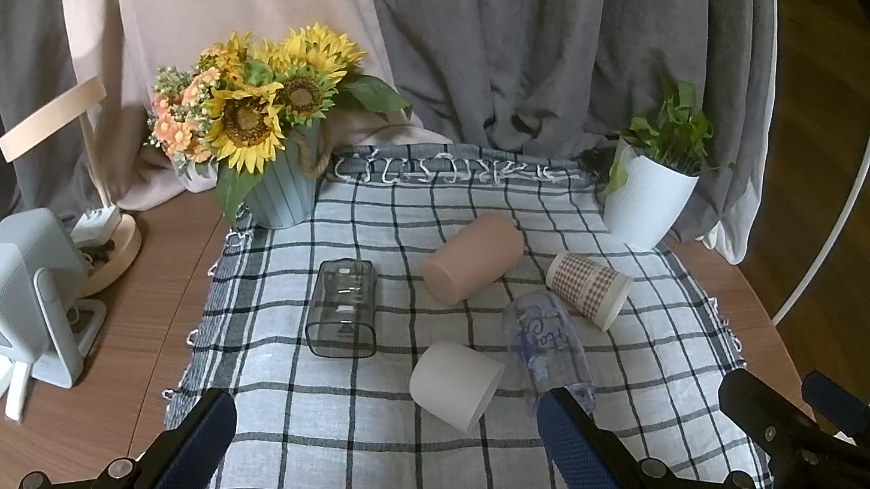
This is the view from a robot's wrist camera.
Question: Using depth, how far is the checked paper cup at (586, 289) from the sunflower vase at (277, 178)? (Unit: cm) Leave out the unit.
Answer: 40.0

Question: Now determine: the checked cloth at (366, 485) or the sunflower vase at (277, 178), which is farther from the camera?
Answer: sunflower vase

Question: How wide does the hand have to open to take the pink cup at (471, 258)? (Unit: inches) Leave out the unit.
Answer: 2.7

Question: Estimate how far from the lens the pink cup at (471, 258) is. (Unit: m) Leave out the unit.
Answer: 0.391

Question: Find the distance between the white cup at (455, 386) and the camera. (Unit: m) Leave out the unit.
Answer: 0.284

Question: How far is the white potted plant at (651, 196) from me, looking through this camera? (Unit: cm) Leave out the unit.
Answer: 41.7

